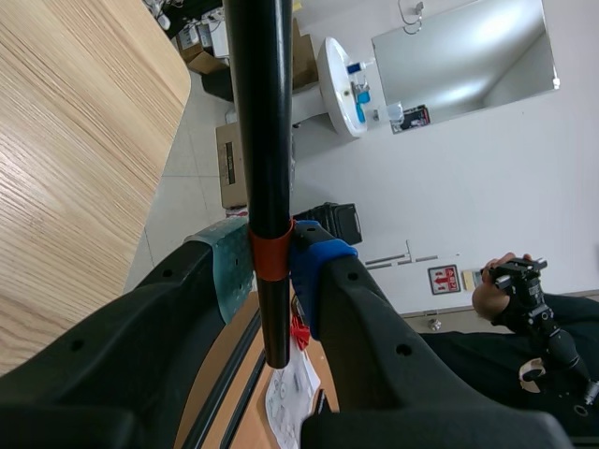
Ranking the spot at pixel (83, 276) and the spot at pixel (389, 94) by depth, the farther comes out as the spot at pixel (389, 94).
The spot at pixel (65, 99) and the spot at pixel (389, 94) are 2.03 m apart.
Between the spot at pixel (309, 141) and the spot at pixel (65, 99), the one closer to the camera is the spot at pixel (65, 99).
The spot at pixel (463, 316) is more remote from the camera than the spot at pixel (2, 312) by 1.91 m.
